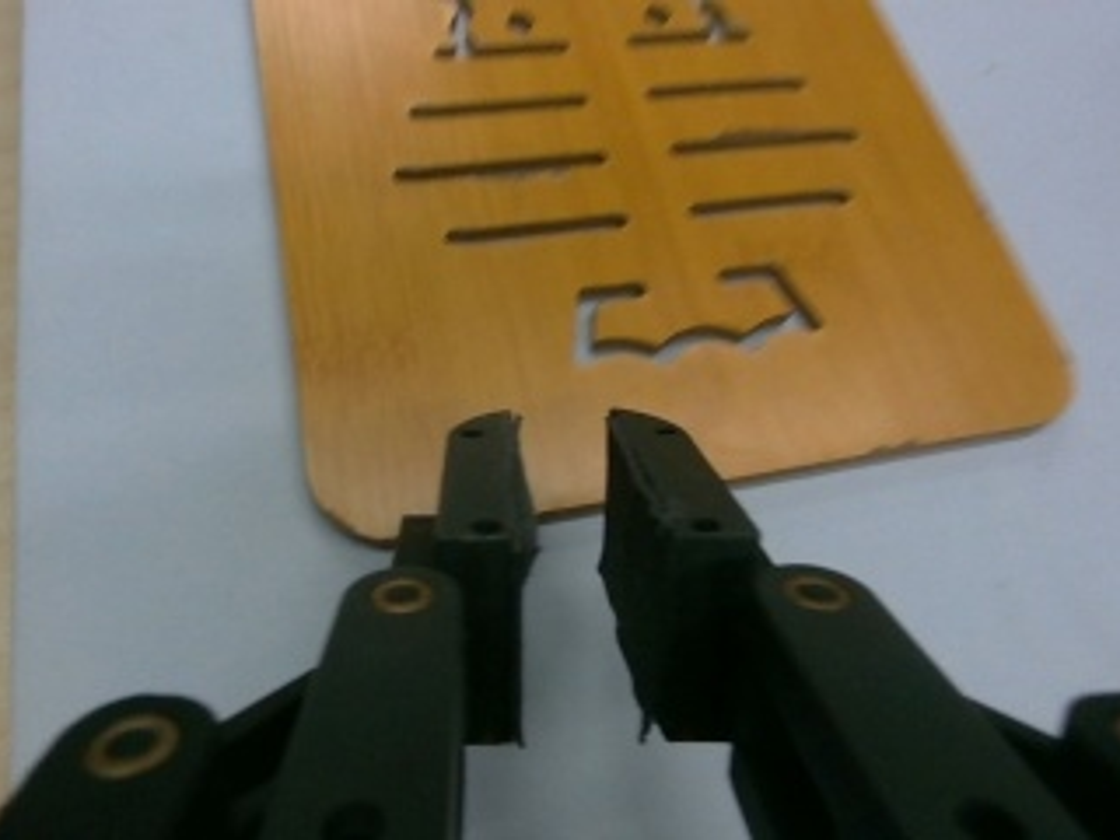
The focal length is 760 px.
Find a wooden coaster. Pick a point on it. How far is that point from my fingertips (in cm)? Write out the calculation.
Where the fingertips would meet: at (562, 471), depth ≈ 11.4 cm
Wooden coaster: at (631, 204), depth ≈ 14.6 cm
Ahead = object depth - fingertip depth = 14.6 - 11.4 = 3.2 cm
Right of the fingertips ≈ 1.6 cm
Down from the fingertips ≈ -4.9 cm
Distance = sqrt(ahead^2 + right^2 + down^2) = sqrt(3.2^2 + 1.6^2 + (-4.9)^2) = 6.1 cm
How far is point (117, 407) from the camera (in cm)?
12.3
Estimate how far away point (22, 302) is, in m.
0.129
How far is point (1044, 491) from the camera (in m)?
0.134
